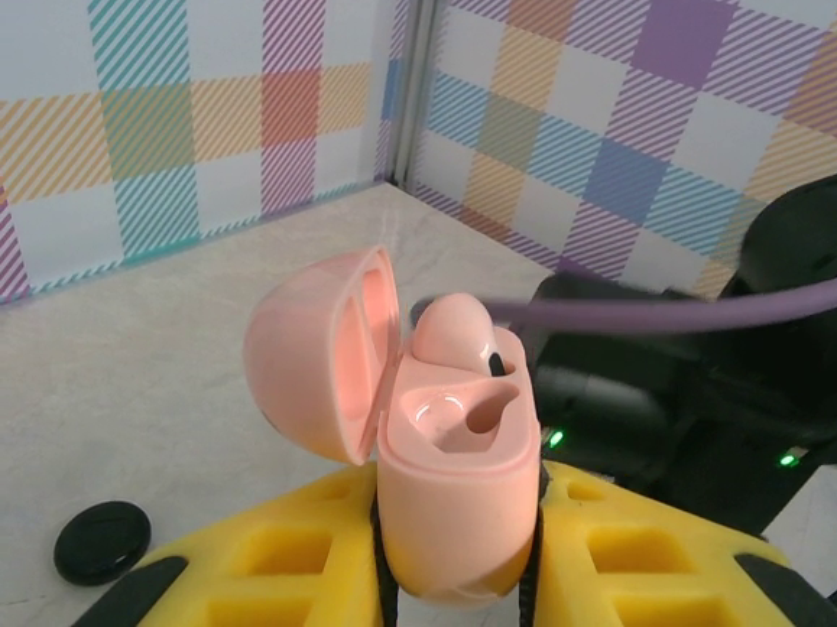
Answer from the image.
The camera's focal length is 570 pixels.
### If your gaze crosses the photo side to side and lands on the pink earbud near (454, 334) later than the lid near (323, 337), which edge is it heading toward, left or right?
Right

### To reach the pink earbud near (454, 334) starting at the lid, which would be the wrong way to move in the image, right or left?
Left

